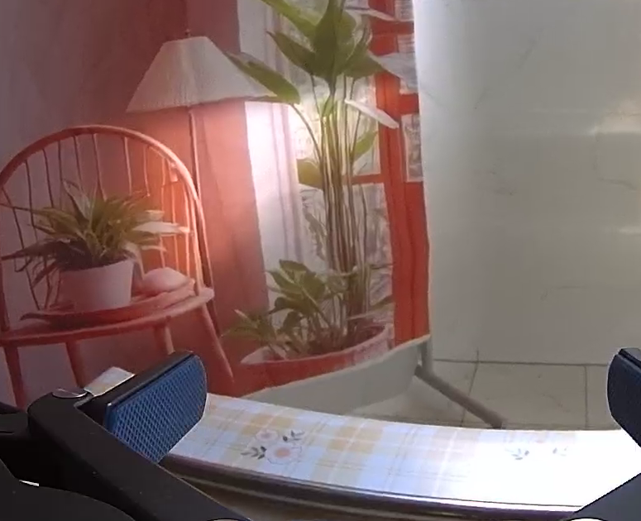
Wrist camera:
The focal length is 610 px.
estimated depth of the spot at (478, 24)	134.7 centimetres
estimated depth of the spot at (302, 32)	112.7 centimetres
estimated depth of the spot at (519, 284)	152.5 centimetres
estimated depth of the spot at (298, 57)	114.0 centimetres
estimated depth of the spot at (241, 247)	120.1 centimetres
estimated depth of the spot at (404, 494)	51.8 centimetres
